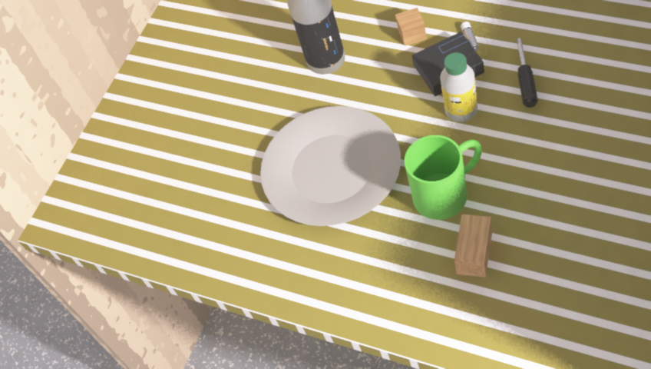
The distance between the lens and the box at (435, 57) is 1.46m.
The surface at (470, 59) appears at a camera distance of 1.45m.
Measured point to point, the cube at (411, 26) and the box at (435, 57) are 0.07m apart.
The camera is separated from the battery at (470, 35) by 1.49m.
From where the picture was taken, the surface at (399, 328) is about 1.27m away.
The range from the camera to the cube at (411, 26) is 1.49m.
